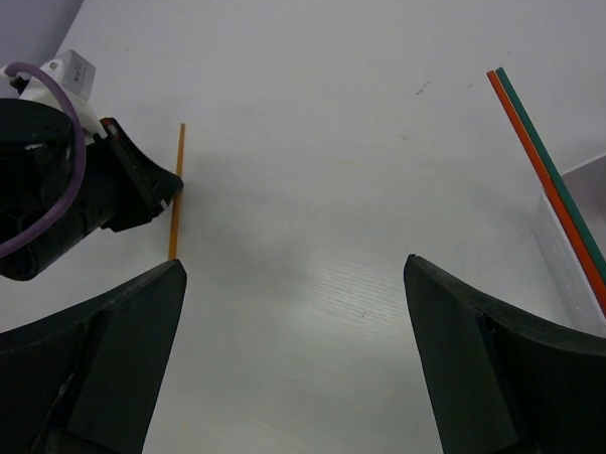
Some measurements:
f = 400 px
side-to-side offset of the white container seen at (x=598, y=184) from fingertips
No need to be exact.
right: 0.19 m

Along the gripper's pointing direction, how far is the fingertip plane from the white container? No need to be exact.
approx. 0.09 m

